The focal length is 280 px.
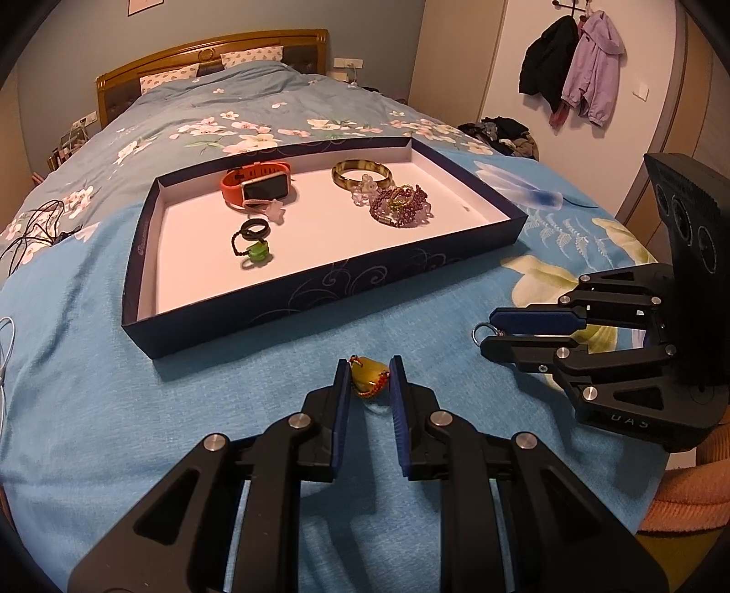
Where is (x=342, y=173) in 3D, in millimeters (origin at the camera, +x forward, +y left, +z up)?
(279, 27, 128)

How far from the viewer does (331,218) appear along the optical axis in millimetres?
219

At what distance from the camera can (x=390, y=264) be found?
6.42 inches

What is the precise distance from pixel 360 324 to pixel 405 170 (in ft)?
0.723

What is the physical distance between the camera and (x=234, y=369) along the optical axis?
0.128 metres

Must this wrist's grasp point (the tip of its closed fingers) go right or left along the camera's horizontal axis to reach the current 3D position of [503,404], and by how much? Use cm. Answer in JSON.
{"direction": "right", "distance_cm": 7.3}

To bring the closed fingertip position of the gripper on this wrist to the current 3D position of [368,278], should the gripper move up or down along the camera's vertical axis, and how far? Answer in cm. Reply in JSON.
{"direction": "up", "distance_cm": 4.4}

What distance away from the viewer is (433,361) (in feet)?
0.478

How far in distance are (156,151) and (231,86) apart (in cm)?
119.9

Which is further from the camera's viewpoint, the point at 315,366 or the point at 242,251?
the point at 242,251

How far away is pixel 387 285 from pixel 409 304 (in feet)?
0.063

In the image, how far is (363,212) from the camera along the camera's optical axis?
230mm

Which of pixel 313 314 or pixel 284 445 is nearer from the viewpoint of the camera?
pixel 284 445

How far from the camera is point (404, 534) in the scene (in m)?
0.085

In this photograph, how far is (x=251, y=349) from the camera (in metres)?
0.137

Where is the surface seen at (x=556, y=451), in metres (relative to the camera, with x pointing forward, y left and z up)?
(0.111, -0.104, -0.087)

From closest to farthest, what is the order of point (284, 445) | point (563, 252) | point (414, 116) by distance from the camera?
point (284, 445)
point (563, 252)
point (414, 116)

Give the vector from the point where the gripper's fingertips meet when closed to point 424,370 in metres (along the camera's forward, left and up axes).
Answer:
(0.012, -0.030, -0.005)

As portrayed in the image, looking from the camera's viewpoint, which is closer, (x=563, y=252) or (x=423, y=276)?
(x=423, y=276)

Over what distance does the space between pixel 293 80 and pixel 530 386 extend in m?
1.845

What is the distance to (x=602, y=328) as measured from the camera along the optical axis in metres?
0.175

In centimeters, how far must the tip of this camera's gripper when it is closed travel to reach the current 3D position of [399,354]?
2.4

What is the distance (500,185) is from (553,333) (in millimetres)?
256

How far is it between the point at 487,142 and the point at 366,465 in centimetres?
174.2

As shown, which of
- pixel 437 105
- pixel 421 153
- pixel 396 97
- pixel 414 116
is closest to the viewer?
pixel 421 153

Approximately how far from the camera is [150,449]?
89mm

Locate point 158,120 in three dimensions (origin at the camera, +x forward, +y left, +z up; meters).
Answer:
(0.594, 0.695, 0.574)
